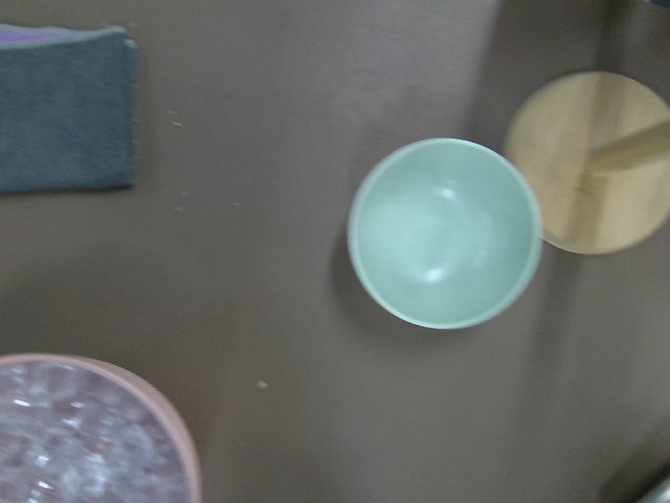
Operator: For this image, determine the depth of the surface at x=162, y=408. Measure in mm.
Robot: It's roughly 302 mm from the lens.
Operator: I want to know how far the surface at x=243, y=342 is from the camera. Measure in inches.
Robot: Roughly 15.2 in.
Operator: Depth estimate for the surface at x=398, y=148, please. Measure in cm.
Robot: 39.5 cm or so.
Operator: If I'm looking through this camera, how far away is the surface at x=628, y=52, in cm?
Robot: The surface at x=628, y=52 sits about 40.7 cm away.
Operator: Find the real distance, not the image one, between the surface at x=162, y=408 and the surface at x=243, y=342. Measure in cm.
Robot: It's about 9.3 cm.
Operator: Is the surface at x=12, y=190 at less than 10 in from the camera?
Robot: nope
